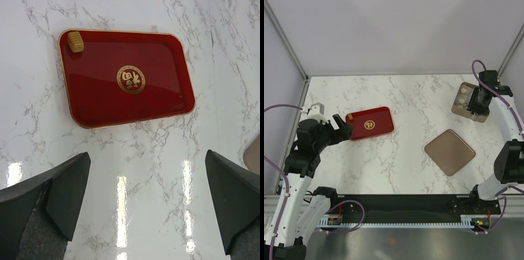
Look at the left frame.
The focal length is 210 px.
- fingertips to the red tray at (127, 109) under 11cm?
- Nope
